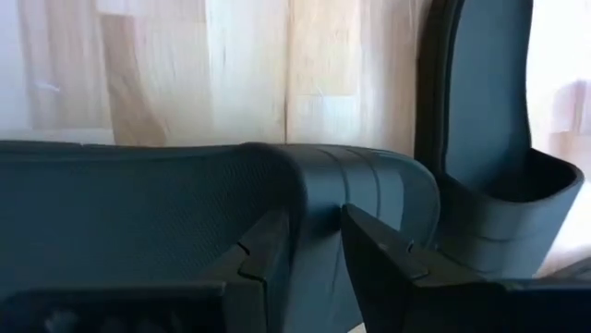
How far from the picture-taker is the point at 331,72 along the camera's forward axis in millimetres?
185

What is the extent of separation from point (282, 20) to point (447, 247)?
6.96 inches

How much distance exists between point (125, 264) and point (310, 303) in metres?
0.082

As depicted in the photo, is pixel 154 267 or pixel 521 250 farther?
pixel 521 250

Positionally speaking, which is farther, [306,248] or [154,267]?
[154,267]

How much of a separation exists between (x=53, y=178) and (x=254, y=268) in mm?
106

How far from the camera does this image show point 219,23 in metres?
0.153

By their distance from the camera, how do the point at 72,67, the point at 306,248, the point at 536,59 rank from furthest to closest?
the point at 536,59 → the point at 72,67 → the point at 306,248

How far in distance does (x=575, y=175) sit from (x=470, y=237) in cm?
8.6

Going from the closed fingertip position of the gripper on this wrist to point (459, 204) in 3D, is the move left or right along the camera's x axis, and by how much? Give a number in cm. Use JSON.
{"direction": "right", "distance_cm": 9.5}

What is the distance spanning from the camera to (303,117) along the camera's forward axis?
0.182 metres

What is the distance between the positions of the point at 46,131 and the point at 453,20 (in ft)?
0.751

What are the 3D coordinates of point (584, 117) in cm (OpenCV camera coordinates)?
(29.3, -4.8, 30.0)

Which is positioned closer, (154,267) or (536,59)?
(154,267)

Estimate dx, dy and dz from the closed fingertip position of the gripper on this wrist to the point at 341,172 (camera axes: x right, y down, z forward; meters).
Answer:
(0.008, -0.016, 0.011)

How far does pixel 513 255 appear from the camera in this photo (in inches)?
7.70

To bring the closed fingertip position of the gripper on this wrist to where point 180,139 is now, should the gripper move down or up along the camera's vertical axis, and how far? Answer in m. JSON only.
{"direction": "up", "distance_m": 0.032}

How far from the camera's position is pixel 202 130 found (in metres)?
0.158

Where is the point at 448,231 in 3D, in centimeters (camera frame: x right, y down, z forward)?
(10.2, 4.4, 19.7)

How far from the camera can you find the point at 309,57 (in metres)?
0.177

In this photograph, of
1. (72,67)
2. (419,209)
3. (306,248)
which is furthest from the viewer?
(419,209)

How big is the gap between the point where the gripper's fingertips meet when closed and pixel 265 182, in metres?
0.027

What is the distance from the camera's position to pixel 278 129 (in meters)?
0.176

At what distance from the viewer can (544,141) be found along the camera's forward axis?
11.04 inches

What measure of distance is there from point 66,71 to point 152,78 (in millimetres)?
35

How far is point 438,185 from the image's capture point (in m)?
0.195

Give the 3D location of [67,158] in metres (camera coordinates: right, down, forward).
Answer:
(-0.092, -0.003, 0.120)
